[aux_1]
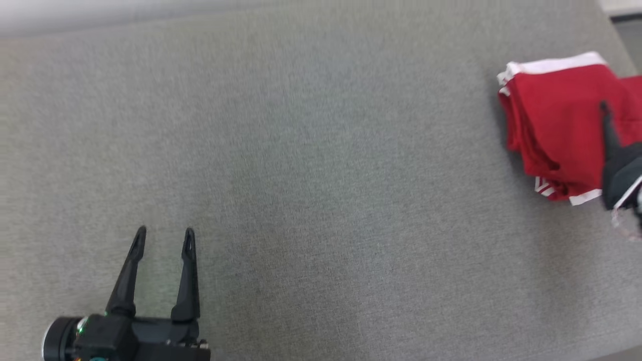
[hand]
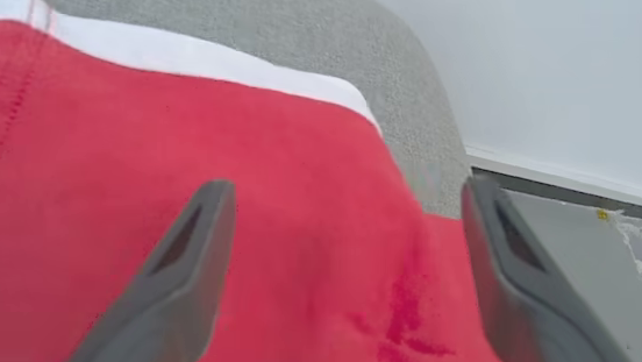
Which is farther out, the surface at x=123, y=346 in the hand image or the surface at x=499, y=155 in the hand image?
surface at x=499, y=155 in the hand image
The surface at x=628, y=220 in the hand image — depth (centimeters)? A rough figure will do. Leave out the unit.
99
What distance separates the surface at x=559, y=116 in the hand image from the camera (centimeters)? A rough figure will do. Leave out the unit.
71
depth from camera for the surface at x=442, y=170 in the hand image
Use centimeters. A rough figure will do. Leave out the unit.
33
